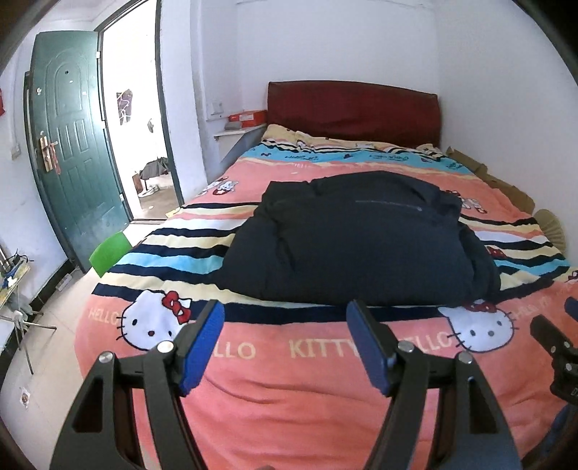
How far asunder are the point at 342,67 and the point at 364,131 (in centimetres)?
60.6

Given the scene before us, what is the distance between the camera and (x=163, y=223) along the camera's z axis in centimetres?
63.3

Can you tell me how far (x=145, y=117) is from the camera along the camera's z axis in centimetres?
198.0

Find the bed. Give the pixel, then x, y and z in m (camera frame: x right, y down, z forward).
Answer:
(275, 383), at (-0.013, 0.176, 0.240)

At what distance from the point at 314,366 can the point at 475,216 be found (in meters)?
0.814

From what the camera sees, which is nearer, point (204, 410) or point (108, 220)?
point (204, 410)

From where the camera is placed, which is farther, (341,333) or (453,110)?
(453,110)

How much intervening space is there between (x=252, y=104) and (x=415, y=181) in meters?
1.755

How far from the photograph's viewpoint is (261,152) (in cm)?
133.8

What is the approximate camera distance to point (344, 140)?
5.046 ft

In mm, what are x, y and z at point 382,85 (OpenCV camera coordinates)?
(778, -1264, 1320)

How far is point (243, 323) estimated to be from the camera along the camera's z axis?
321mm

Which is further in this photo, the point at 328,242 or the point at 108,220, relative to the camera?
the point at 108,220

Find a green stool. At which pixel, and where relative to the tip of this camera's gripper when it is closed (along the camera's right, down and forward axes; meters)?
(108, 251), offset (-0.833, 0.003, 0.676)

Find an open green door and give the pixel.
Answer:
(72, 145)

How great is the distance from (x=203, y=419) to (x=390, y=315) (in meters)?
0.307

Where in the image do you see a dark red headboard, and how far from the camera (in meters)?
(354, 109), 1.434 meters

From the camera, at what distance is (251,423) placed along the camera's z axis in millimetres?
195

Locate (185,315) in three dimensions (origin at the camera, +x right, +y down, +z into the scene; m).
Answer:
(-0.171, 0.121, 0.338)

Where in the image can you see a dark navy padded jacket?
(358, 239)

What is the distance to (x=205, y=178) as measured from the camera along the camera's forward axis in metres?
1.409

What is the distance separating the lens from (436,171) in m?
1.020
